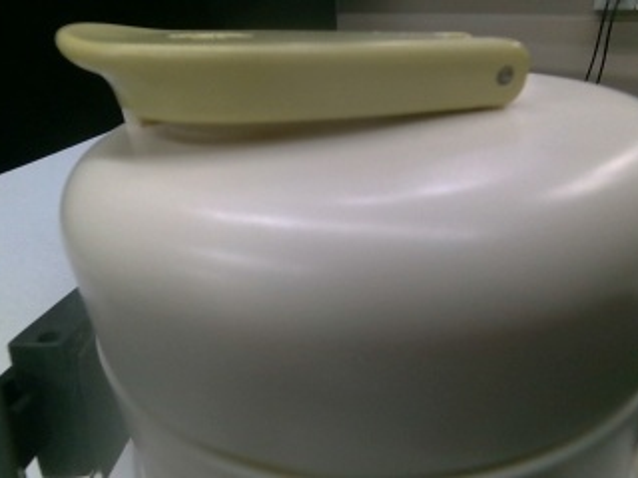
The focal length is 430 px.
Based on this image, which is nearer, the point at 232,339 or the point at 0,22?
the point at 232,339

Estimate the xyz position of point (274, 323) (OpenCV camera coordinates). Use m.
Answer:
(-0.005, 0.009, 0.045)

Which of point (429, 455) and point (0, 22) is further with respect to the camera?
point (0, 22)

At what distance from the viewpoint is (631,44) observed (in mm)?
1055

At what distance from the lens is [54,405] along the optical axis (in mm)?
64

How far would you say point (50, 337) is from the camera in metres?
0.062

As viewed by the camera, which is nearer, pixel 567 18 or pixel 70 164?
pixel 70 164

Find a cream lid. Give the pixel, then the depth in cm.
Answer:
(377,269), 4.5 cm

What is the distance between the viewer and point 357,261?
45 mm

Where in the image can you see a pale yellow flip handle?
[298, 72]

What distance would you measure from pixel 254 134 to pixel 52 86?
2.454 ft

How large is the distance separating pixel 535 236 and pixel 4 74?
76.5 centimetres

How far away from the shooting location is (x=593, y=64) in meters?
1.109

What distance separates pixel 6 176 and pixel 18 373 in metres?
0.385

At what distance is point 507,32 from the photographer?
1160 millimetres

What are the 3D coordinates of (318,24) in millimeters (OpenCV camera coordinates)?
(-3, -551, 1109)

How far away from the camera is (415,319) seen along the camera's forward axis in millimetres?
44

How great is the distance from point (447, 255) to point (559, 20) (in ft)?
4.386

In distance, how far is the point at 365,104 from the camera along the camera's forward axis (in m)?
0.061
